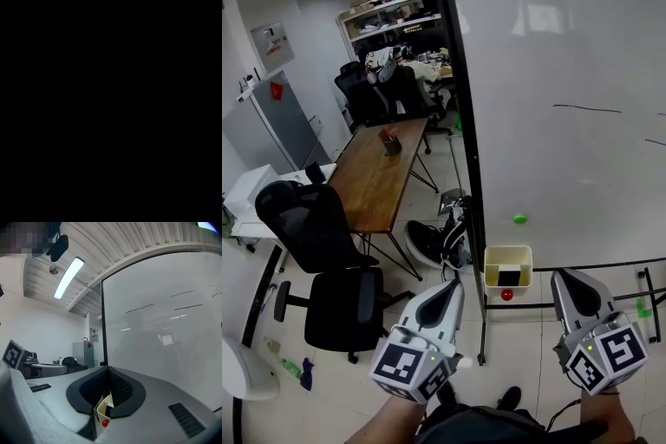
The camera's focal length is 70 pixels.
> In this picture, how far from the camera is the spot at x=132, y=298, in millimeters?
The camera is 294 millimeters from the spot at x=132, y=298.
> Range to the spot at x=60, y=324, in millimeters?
2253 millimeters or so.
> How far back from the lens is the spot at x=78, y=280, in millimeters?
Depth: 1297 millimeters.
